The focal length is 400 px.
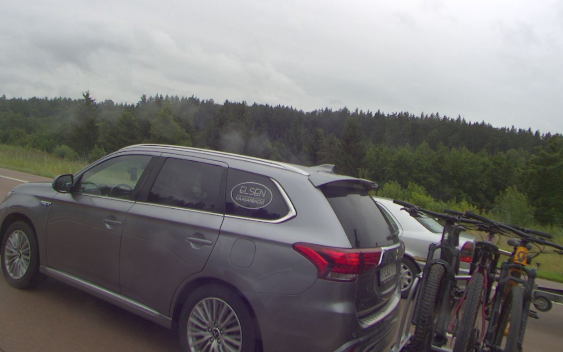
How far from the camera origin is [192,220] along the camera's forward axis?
10.0 feet

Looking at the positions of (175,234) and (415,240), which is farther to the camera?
(175,234)

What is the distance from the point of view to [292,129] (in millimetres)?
58640

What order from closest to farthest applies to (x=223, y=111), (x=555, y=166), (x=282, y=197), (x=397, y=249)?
(x=397, y=249) → (x=282, y=197) → (x=555, y=166) → (x=223, y=111)

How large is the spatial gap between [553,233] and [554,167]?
13.4m

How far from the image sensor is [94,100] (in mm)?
71919

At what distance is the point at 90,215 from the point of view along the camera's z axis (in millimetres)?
3577

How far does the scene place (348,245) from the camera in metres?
2.58

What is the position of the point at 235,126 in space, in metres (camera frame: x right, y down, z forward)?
(-7.25, -7.30, 61.66)

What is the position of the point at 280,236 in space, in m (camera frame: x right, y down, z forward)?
(-0.01, 0.40, 2.72)

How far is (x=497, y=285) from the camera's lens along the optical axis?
554 cm

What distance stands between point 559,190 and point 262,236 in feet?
137

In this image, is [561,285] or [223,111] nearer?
[561,285]

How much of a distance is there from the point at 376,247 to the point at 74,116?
77735 mm

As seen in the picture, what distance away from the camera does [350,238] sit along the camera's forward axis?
259 cm

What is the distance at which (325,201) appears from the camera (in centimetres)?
266

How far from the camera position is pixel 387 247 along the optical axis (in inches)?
92.9

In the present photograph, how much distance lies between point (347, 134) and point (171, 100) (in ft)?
79.5

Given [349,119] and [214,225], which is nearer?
[214,225]

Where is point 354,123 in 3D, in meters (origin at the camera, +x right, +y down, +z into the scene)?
(9.45, -6.64, 53.24)

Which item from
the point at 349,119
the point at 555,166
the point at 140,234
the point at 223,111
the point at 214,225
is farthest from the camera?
the point at 223,111

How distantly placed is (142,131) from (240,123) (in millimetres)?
23236

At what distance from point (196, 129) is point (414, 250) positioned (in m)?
70.5
